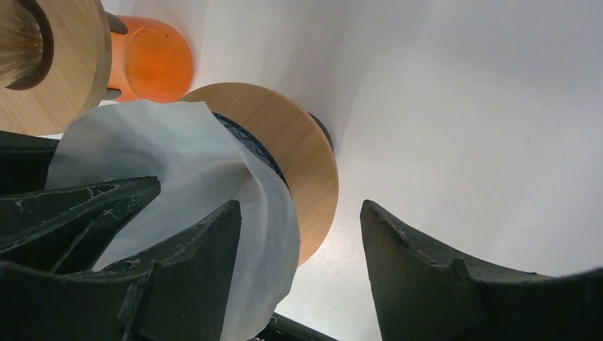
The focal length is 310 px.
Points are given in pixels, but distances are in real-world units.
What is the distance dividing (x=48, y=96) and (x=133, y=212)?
4.73 inches

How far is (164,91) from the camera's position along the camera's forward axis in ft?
0.95

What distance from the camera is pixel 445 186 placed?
0.974ft

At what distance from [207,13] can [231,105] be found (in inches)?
7.22

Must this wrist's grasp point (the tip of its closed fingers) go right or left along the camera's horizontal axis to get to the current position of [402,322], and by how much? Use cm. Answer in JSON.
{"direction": "right", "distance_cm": 3.1}

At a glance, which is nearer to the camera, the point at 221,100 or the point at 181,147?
the point at 181,147

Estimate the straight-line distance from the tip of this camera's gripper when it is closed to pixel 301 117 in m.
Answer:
0.05

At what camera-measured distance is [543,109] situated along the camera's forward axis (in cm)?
26.8

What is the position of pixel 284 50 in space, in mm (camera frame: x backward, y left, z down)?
(-298, 20, -117)

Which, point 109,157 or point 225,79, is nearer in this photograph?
point 109,157

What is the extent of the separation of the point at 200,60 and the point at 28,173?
0.757 feet

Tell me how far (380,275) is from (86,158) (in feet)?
0.40

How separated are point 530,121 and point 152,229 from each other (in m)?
0.31

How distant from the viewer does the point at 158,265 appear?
72 mm

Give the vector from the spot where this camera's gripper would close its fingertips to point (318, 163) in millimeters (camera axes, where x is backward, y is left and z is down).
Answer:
(-18, -10, -21)

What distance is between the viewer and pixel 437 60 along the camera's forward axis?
27.6 centimetres

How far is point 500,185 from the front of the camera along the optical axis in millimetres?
288

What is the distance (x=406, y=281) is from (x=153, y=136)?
0.11m

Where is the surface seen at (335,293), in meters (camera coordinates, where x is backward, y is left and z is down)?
(-0.341, -0.035, 0.137)

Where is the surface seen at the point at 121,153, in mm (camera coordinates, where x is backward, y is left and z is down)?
(-125, 75, -7)

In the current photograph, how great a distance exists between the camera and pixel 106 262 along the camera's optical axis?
0.436 feet

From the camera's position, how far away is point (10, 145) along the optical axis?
10.7cm

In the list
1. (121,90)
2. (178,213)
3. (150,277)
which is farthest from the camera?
(121,90)

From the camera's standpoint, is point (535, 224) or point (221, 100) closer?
point (221, 100)

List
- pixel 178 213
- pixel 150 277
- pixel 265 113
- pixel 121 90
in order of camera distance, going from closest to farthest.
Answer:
pixel 150 277, pixel 178 213, pixel 265 113, pixel 121 90

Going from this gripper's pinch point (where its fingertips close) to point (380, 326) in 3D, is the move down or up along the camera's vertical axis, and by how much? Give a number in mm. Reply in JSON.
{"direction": "down", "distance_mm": 42}

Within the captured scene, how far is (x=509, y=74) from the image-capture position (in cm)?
26.8
